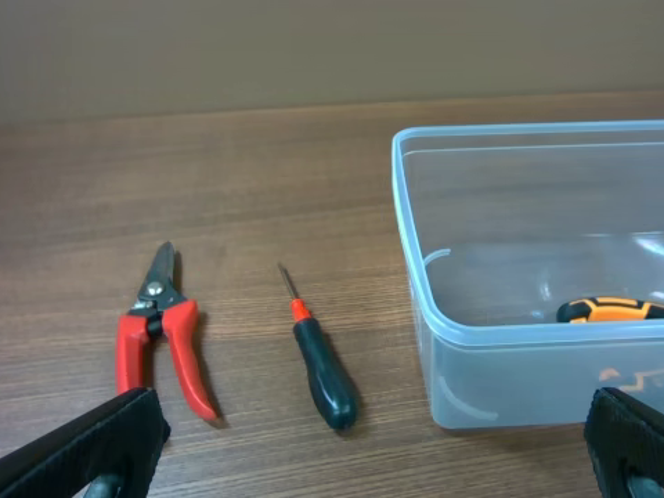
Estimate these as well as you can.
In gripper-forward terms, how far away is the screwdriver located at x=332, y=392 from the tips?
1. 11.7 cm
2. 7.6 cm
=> 1
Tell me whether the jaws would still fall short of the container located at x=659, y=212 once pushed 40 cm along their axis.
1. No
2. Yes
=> 1
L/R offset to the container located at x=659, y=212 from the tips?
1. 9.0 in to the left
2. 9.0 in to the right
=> 2
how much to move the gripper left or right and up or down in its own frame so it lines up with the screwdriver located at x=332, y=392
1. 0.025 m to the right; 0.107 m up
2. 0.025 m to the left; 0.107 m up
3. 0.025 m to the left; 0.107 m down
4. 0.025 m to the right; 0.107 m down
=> 3
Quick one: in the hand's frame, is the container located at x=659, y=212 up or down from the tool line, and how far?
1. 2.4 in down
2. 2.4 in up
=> 1
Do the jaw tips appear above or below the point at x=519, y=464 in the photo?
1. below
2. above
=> 2
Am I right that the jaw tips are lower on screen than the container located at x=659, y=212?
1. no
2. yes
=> 2
